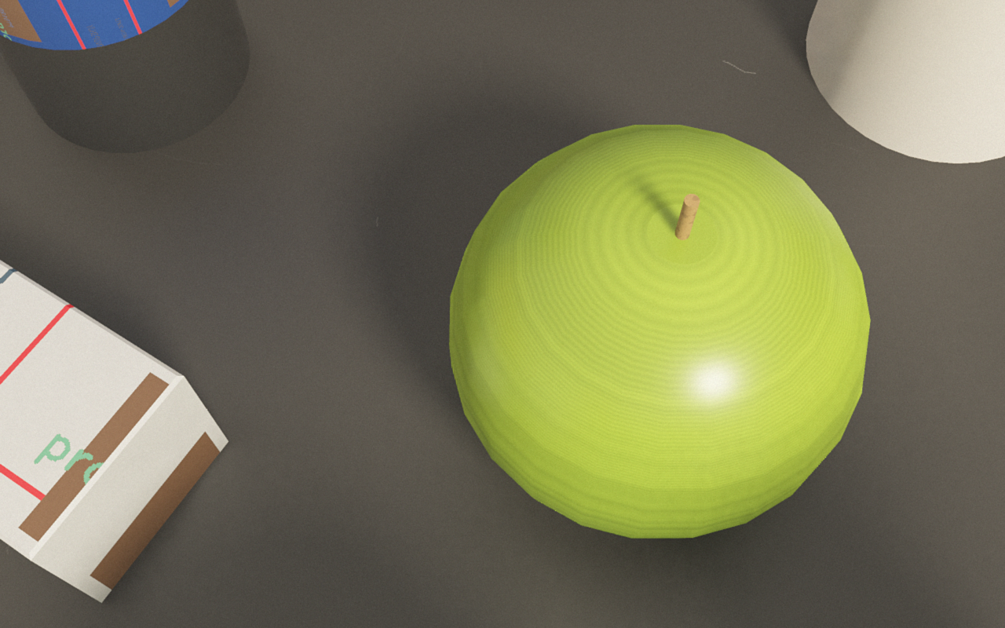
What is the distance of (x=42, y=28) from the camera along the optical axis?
232 mm

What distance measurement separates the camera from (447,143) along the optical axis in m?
0.275

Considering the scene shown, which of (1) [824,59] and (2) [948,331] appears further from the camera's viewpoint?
(1) [824,59]

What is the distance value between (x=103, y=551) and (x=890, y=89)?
20.9 centimetres

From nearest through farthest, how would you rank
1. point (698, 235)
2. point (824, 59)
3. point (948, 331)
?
point (698, 235) < point (948, 331) < point (824, 59)

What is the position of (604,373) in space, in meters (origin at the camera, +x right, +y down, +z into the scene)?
(0.017, 0.010, 0.172)

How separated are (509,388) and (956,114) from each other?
14.5 cm

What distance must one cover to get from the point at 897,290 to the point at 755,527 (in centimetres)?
7.1

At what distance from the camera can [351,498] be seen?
0.232 m

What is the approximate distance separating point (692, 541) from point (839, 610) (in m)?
0.033

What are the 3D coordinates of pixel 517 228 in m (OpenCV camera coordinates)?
(0.003, -0.015, 0.187)

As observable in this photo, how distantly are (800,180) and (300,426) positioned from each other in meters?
0.122

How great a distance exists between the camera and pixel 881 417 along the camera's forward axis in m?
0.241

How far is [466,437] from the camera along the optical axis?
0.239m

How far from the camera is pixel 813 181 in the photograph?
270mm

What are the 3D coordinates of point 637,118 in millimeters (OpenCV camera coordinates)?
(36, -52, 279)

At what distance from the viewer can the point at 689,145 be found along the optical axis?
190 millimetres

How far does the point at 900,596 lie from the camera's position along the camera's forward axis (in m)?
0.223

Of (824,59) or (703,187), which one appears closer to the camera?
(703,187)

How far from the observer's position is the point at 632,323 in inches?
6.74

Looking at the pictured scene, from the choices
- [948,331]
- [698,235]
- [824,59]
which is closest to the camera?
[698,235]

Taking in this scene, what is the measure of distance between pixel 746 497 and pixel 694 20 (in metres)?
0.160
